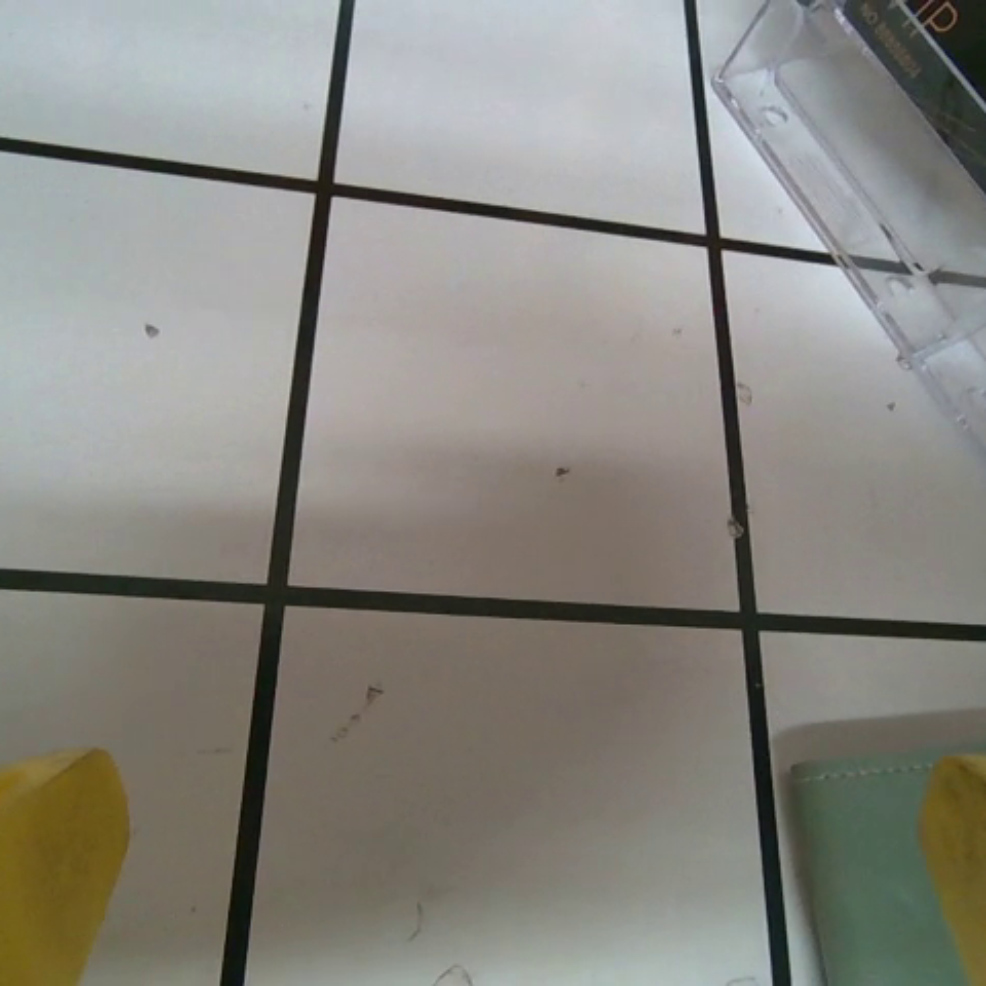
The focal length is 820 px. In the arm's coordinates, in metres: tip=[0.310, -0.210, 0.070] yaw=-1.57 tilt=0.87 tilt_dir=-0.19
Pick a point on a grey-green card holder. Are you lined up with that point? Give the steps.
Grey-green card holder: at (876, 863)
Where the gripper would land, going straight down: (445, 805)
Gap right in the image ≈ 0.086 m
Gap up in the image ≈ -0.010 m
Image right, in the arm's axes = (cos(yaw), sin(yaw)) = (cos(-1.57), sin(-1.57)) = (0.001, -1.000)
Image up, in the arm's axes = (-sin(yaw), cos(yaw)) = (1.000, 0.001)
Move = gap right × image right + gap up × image up = 0.086 × (0.001, -1.000) + (-0.010) × (1.000, 0.001) = (-0.010, -0.086) m
New position = tip + move = (0.310, -0.210) + (-0.010, -0.086) = (0.300, -0.296) m
Distance to move = √((-0.010)² + (-0.086)²) = 0.087 m
Lined up (within 0.02 m)? 0.087 ≥ 0.02, so no
